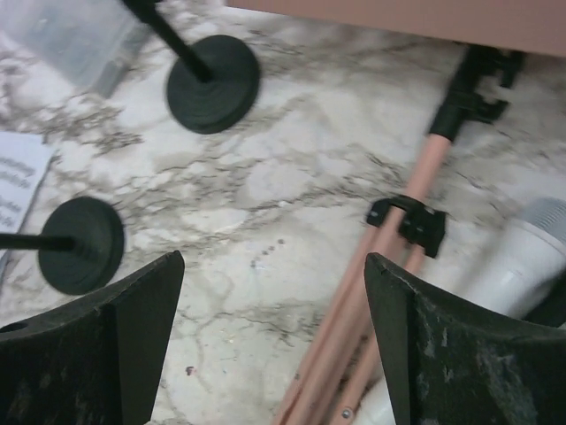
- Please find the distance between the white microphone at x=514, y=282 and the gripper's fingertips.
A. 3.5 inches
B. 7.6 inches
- B
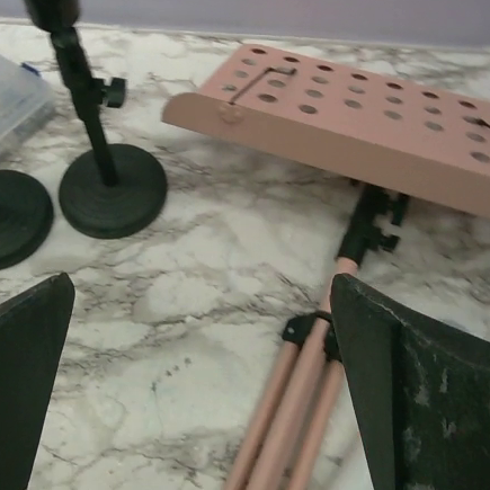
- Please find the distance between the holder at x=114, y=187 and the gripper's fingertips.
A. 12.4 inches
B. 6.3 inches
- A
